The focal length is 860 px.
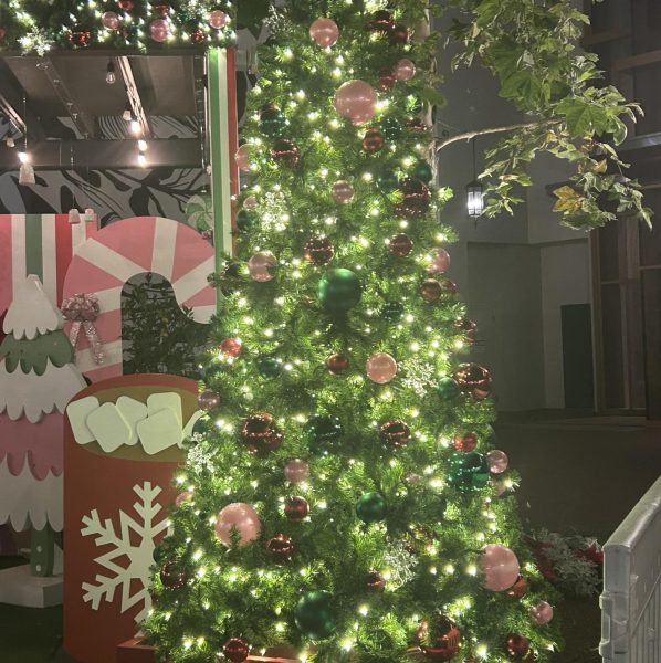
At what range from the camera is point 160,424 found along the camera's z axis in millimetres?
3580

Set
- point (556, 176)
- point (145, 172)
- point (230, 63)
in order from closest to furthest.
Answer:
point (230, 63), point (145, 172), point (556, 176)

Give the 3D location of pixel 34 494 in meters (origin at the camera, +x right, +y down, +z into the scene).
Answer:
(-1.54, 0.85, 4.50)

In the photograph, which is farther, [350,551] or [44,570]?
[44,570]

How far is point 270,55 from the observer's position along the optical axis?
111 inches

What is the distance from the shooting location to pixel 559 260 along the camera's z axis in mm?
14977

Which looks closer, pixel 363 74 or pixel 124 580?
pixel 363 74

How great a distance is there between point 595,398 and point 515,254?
282 cm

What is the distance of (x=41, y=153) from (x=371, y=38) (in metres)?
3.84

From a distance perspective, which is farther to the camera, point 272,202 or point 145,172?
point 145,172

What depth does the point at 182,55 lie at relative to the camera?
13.7ft

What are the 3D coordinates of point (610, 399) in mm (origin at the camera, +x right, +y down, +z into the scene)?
(4431, 1075, 13633)

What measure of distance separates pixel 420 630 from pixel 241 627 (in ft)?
1.69

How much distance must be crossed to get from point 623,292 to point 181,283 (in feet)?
33.9

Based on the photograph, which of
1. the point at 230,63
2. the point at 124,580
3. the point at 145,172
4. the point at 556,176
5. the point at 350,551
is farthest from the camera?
the point at 556,176

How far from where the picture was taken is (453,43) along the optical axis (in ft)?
44.1

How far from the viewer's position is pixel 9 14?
404 cm

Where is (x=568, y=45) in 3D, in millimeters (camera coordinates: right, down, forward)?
(1146, -1375, 4148)

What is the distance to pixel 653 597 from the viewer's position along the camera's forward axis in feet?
5.54

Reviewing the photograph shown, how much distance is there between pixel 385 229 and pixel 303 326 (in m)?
0.41

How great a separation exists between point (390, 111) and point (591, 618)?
2771 millimetres

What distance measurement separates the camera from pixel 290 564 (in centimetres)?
243

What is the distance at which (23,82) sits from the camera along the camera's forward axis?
4863mm
